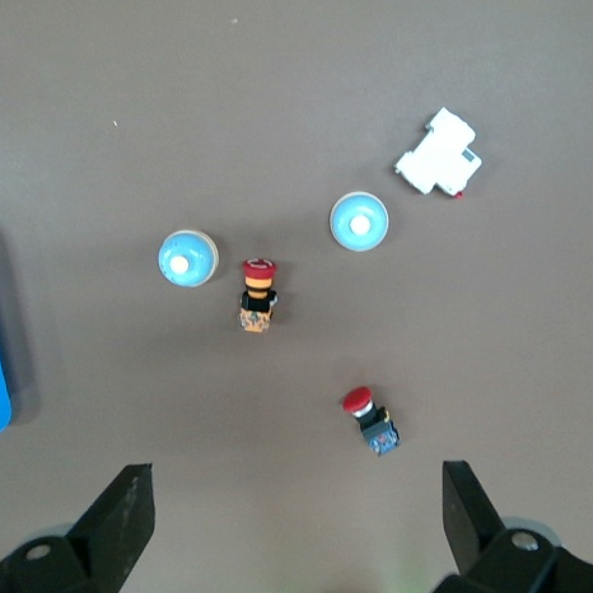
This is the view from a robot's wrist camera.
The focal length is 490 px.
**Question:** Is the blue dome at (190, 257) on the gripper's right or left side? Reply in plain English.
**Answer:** Left, I think.

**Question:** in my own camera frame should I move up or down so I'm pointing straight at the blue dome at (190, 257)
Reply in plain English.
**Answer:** Go up to aim at the blue dome at (190, 257).

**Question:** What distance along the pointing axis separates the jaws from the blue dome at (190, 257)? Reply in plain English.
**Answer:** Around 0.370 m to go.

